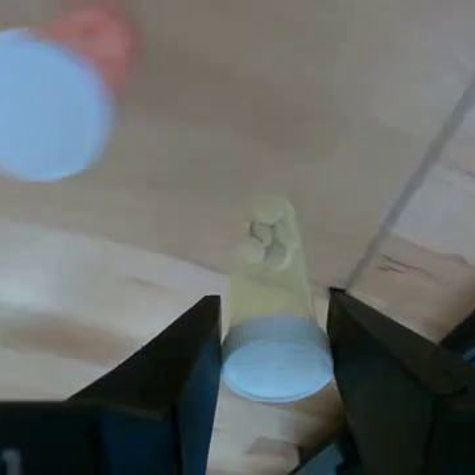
### Are both of these false from the camera's view: 'the pinkish-red bottle at pixel (34, 98) is right of the gripper' and 'the gripper is left of the pinkish-red bottle at pixel (34, 98)'?
Yes

### For someone opposite the camera, to bring the pale bottle at pixel (269, 264) closer to the pinkish-red bottle at pixel (34, 98), should I say move it to your right or left?
Right

### If the image is covered over from the top downward, is the pale bottle at pixel (269, 264) hidden before the pinkish-red bottle at pixel (34, 98)?
No

